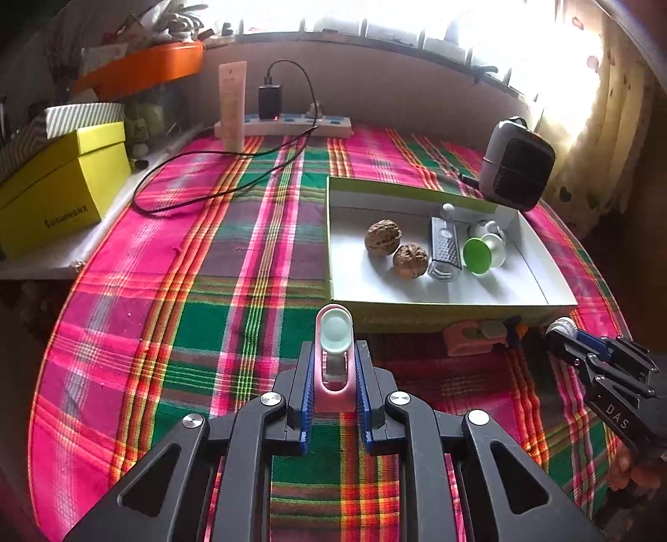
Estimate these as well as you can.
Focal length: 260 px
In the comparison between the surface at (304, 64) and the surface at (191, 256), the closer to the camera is the surface at (191, 256).
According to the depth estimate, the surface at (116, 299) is 15.9 cm from the camera.
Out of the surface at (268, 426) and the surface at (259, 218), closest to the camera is the surface at (268, 426).
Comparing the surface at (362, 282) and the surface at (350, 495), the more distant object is the surface at (362, 282).
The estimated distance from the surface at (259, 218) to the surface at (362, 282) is 11.9 cm.
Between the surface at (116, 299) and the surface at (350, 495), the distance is 22.4 cm.
